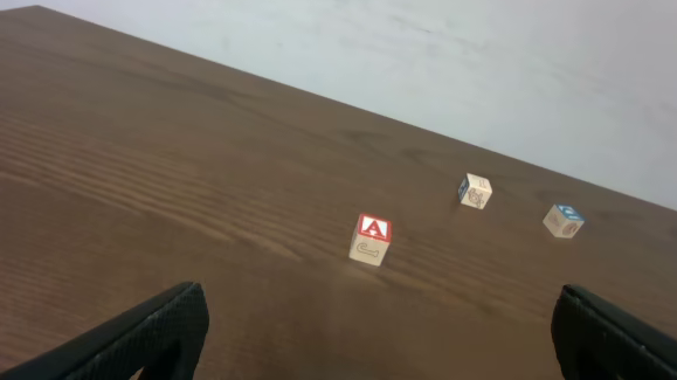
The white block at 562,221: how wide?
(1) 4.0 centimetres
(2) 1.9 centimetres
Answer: (1) 4.0 centimetres
